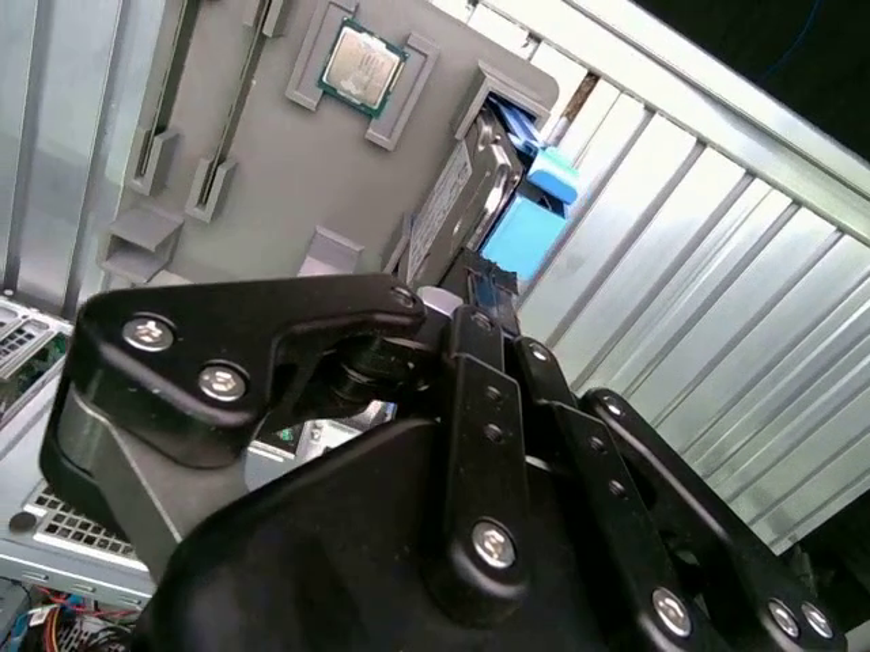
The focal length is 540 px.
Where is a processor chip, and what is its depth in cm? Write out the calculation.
Pixel: (363, 67)
Opposite edges: (345, 101), (377, 37)
Size in pixels = sqrt((377 - 345)^2 + (101 - 37)^2) = 72 px
Actual size ≈ 3.6 cm
Depth = focal length * actual size / size in pixels = 540 * 3.6 / 72 = 27.0 cm
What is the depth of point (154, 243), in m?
0.307
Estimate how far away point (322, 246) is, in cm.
33.1
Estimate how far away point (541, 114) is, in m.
0.287
